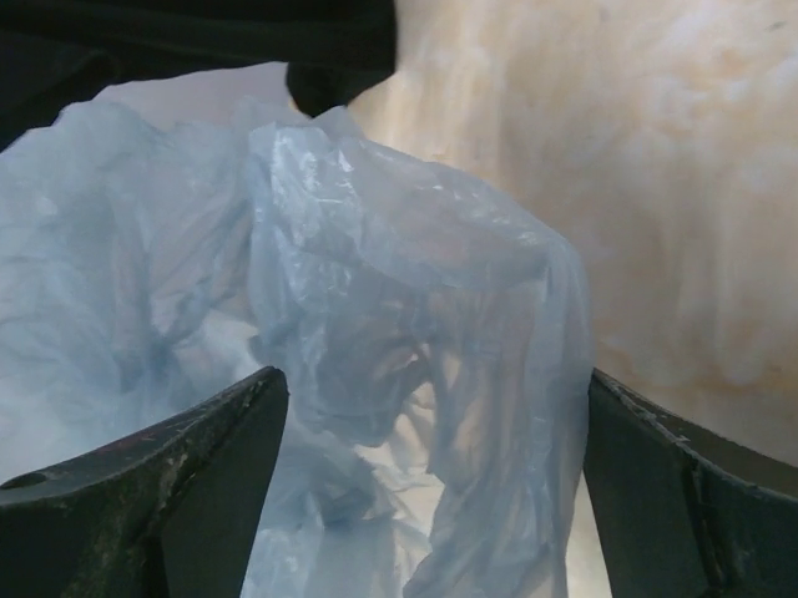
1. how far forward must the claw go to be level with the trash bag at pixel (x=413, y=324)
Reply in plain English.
The along-axis distance from the fingertips to the trash bag at pixel (x=413, y=324) works out to 0.5in.
